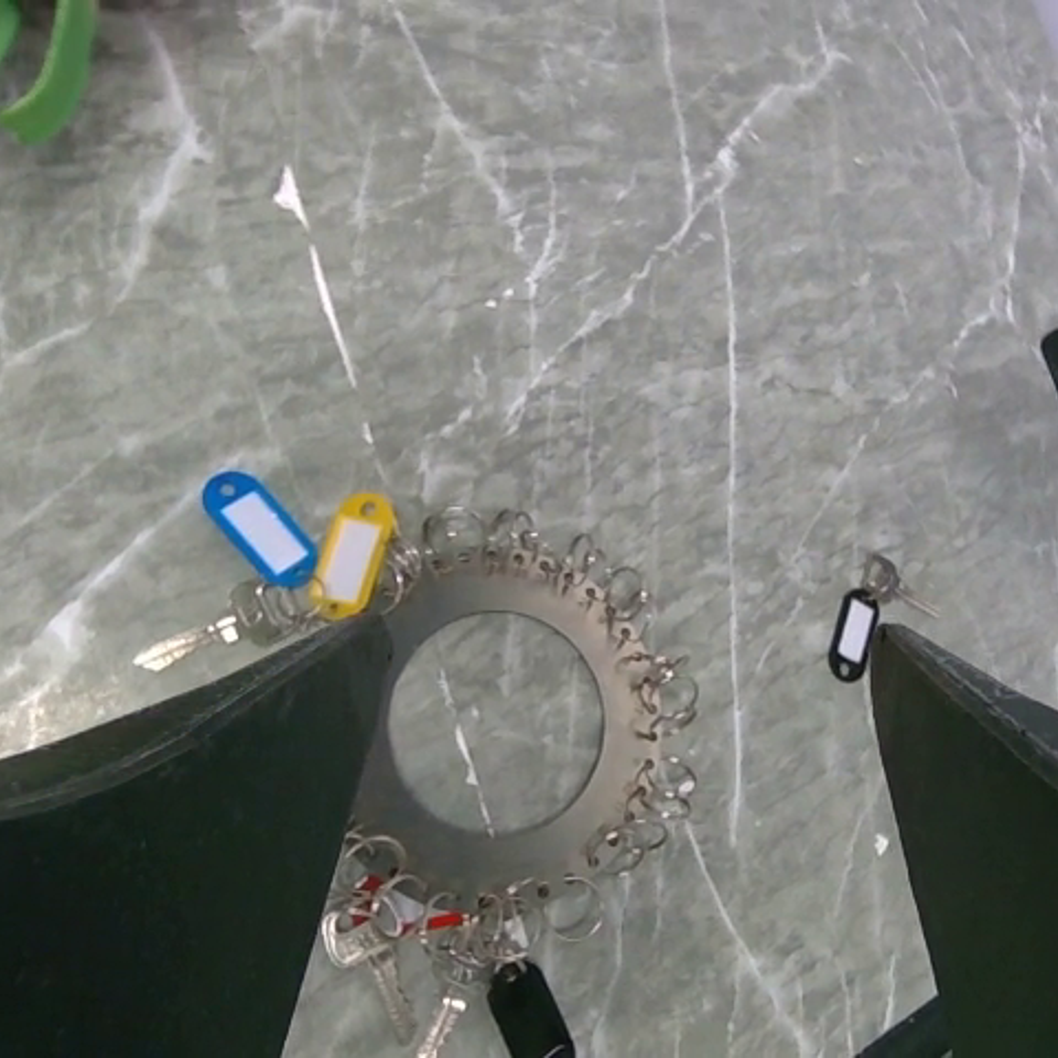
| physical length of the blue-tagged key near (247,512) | 4.9 cm |
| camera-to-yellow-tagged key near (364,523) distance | 32.3 cm |
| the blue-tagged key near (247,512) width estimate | 2.0 cm |
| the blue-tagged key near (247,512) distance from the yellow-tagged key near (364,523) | 4.0 cm |
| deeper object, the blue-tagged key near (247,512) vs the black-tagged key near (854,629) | The black-tagged key |
